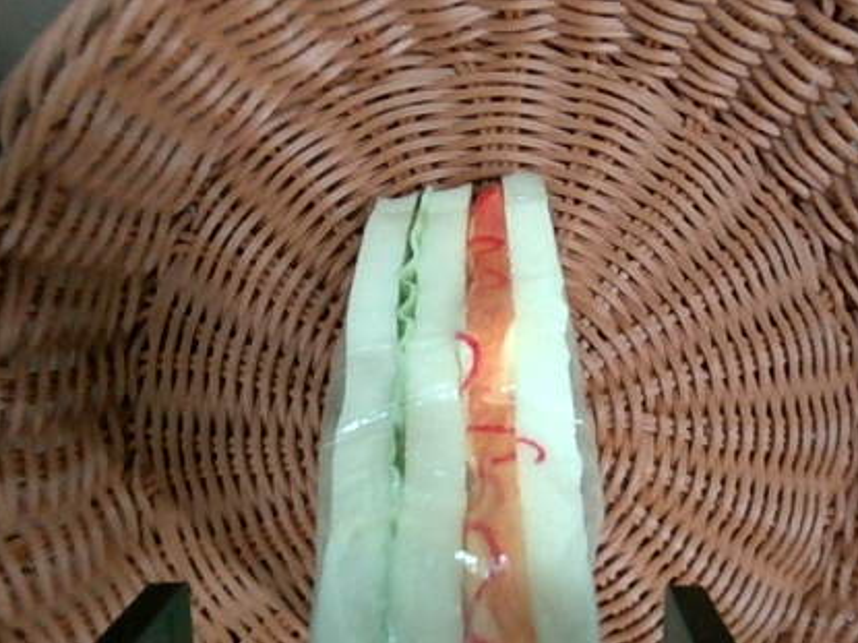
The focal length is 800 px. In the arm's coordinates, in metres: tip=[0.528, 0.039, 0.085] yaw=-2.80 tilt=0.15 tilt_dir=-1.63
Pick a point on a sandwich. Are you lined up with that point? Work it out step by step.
Sandwich: at (457, 515)
Where the gripper would land: (433, 596)
Gap right in the picture ≈ 0.005 m
Gap up in the picture ≈ 0.020 m
Picture right, in the arm's axes = (cos(yaw), sin(yaw)) = (cos(-2.80), sin(-2.80)) = (-0.942, -0.335)
Picture up, in the arm's axes = (-sin(yaw), cos(yaw)) = (0.335, -0.942)
Move = gap right × picture right + gap up × picture up = 0.005 × (-0.942, -0.335) + 0.020 × (0.335, -0.942) = (0.002, -0.021) m
New position = tip + move = (0.528, 0.039) + (0.002, -0.021) = (0.530, 0.018) m
Distance to move = √(0.002² + (-0.021)²) = 0.021 m
Lined up (within 0.02 m)? 0.021 ≥ 0.02, so no
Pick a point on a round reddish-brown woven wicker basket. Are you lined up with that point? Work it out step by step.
Round reddish-brown woven wicker basket: at (819, 247)
Where the gripper would land: (433, 596)
Gap right in the picture ≈ 0.116 m
Gap up in the picture ≈ 0.078 m
Picture right, in the arm's axes = (cos(yaw), sin(yaw)) = (cos(-2.80), sin(-2.80)) = (-0.942, -0.335)
Picture up, in the arm's axes = (-sin(yaw), cos(yaw)) = (0.335, -0.942)
Move = gap right × picture right + gap up × picture up = 0.116 × (-0.942, -0.335) + 0.078 × (0.335, -0.942) = (-0.083, -0.112) m
New position = tip + move = (0.528, 0.039) + (-0.083, -0.112) = (0.445, -0.073) m
Distance to move = √((-0.083)² + (-0.112)²) = 0.139 m
Lined up (within 0.02 m)? 0.139 ≥ 0.02, so no
